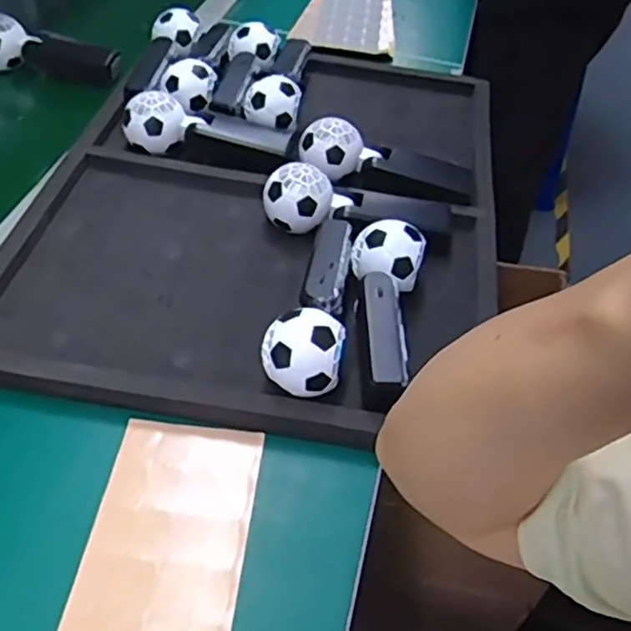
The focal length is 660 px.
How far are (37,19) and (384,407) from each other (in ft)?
6.006

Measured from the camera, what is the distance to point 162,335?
0.527m

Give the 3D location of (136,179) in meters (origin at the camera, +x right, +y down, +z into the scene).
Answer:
(-0.177, -0.134, 0.655)

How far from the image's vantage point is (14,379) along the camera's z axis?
490mm

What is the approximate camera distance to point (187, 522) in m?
0.445

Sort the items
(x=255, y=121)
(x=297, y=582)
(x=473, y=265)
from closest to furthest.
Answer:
(x=297, y=582) → (x=473, y=265) → (x=255, y=121)

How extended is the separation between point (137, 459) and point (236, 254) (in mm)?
215

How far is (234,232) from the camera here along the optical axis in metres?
0.625

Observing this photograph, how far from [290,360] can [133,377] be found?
0.400ft

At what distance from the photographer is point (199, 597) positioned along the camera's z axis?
0.408 metres

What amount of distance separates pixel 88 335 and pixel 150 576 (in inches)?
7.64

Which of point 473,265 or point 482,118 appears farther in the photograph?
point 482,118

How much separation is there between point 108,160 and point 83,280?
0.165m

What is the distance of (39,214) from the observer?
59.6cm

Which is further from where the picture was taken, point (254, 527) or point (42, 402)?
point (42, 402)

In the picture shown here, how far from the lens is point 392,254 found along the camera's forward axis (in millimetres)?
543

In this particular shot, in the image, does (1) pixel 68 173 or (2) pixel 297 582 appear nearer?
(2) pixel 297 582

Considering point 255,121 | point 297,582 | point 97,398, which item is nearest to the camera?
point 297,582

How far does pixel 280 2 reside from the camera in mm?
1045

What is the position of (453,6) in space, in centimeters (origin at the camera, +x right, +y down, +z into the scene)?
(21.4, -48.0, 102.9)

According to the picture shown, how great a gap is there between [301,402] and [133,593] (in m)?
0.165

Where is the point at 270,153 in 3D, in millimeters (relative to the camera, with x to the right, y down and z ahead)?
(-45, -163, 669)

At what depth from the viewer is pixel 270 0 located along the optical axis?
1.038 metres
